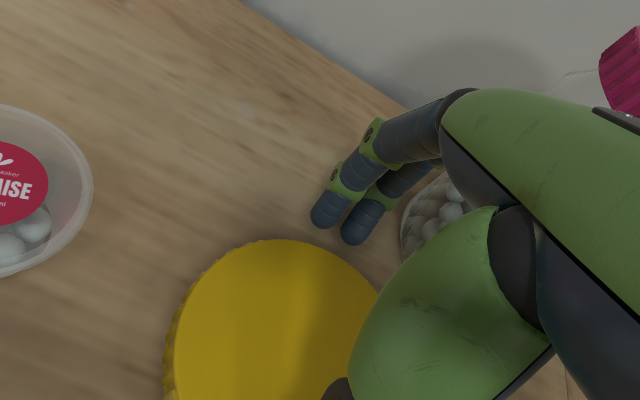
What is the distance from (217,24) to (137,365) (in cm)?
19.4

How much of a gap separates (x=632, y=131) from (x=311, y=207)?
6.77 inches

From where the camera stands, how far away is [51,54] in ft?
0.69

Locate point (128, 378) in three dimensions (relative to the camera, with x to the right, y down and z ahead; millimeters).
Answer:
(-65, 61, 161)

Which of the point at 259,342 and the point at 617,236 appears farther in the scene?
the point at 259,342

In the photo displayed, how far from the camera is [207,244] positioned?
0.20 m

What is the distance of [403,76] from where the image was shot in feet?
1.08

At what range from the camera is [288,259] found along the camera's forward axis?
0.649 ft

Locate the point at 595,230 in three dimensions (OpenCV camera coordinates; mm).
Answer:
(37, 4, 63)

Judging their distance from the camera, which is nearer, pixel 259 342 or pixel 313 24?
pixel 259 342

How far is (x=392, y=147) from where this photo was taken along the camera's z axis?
0.16 metres

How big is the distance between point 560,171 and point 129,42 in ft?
0.73

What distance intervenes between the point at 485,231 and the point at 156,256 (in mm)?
143

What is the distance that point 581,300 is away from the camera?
6.2cm

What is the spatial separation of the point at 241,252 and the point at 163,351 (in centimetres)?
4.6

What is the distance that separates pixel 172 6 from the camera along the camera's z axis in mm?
265

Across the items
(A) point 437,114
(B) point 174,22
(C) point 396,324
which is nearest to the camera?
(C) point 396,324

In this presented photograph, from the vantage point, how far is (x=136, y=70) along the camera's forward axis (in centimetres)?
23.0

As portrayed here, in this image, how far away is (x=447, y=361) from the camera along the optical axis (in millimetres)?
80

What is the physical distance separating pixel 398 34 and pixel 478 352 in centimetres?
26.5

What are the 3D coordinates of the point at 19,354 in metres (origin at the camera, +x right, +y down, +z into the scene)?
(-0.095, 0.049, 0.150)

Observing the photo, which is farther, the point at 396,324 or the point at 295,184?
the point at 295,184

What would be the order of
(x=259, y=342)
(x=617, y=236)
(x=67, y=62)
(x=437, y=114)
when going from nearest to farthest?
(x=617, y=236) < (x=437, y=114) < (x=259, y=342) < (x=67, y=62)
